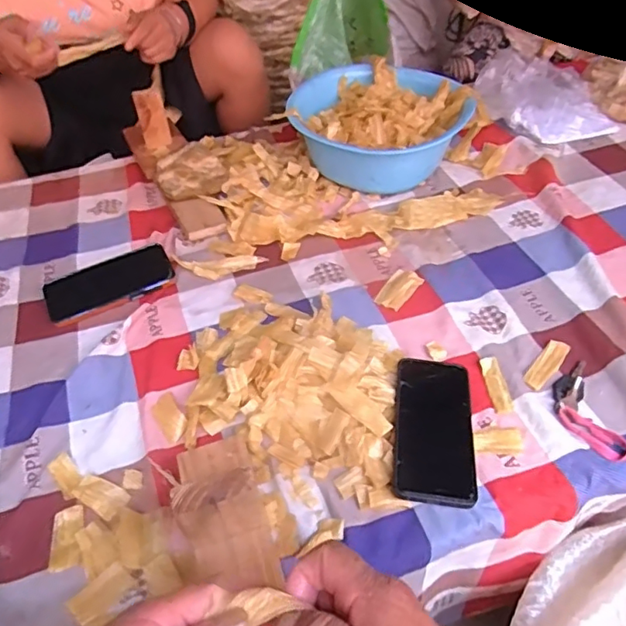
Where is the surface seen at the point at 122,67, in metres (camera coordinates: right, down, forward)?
(-0.384, -0.495, 1.100)

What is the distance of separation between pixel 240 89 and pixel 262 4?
0.272m

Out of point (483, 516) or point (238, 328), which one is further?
point (238, 328)

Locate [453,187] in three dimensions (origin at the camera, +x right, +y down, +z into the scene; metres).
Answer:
(0.210, -0.187, 0.816)

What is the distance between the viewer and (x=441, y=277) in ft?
2.266

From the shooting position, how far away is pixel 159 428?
22.56 inches

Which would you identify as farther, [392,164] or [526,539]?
[392,164]

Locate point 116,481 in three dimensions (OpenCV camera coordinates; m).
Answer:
(-0.195, 0.167, 0.543)

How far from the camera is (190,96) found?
1112 mm

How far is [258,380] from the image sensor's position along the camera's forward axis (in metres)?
0.576

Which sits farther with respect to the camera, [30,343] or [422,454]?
[30,343]

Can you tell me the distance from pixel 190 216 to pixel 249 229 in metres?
0.096

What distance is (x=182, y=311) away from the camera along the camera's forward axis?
0.692 m

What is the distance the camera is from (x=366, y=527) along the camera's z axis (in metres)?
0.492

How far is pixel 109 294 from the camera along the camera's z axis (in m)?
0.708

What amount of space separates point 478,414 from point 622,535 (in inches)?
8.95

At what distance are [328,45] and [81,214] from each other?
1.937 ft

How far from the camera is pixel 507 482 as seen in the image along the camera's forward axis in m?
0.517

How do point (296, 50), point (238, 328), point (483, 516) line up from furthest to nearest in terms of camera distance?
point (296, 50), point (238, 328), point (483, 516)

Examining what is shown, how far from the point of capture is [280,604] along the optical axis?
0.295 metres

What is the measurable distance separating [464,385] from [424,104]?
0.451m

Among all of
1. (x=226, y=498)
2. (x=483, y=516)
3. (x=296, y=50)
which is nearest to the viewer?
(x=226, y=498)

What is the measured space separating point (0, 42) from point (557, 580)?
0.995 meters
